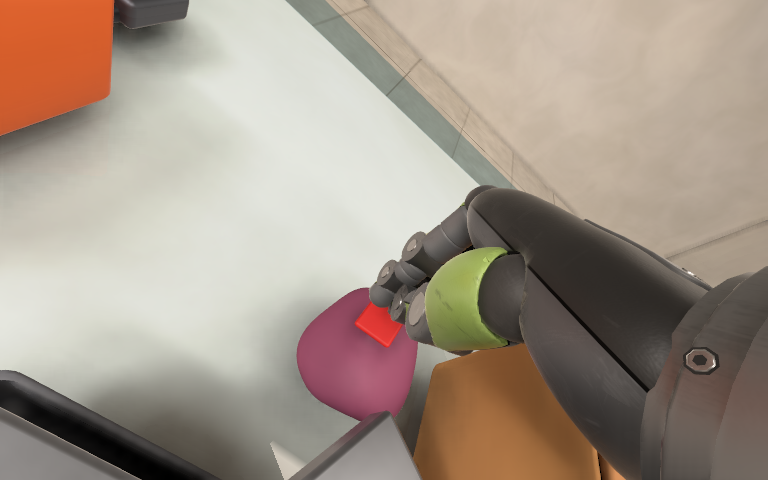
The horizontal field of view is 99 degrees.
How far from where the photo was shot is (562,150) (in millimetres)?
2988

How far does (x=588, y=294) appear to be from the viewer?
0.064 metres

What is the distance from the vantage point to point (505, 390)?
8.78 inches

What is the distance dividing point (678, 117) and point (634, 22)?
2.725 ft

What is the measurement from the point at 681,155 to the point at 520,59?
1563mm

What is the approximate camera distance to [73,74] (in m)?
0.206

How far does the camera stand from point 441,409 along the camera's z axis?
0.853 ft

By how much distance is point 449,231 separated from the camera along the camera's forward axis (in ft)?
0.468

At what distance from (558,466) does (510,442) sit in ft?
0.106

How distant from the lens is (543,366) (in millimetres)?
70

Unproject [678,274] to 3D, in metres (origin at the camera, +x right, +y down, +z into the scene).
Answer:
(0.061, 0.007, 0.068)

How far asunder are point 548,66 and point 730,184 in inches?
72.34

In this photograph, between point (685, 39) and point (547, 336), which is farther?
point (685, 39)

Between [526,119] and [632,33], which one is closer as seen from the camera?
[632,33]

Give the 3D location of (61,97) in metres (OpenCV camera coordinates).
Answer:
(-0.206, -0.091, 0.210)

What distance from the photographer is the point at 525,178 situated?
298.6cm

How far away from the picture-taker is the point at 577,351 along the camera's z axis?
6.1cm

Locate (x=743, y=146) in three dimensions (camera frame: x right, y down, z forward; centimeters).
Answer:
(279.9, -72.8, 256.1)

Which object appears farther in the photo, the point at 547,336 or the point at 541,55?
the point at 541,55

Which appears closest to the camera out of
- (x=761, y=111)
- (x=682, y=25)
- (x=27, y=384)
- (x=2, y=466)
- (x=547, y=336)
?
(x=547, y=336)

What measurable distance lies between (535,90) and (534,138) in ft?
1.378

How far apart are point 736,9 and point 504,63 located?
1409 millimetres

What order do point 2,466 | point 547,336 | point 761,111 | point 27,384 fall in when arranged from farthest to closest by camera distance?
point 761,111 > point 27,384 > point 2,466 > point 547,336
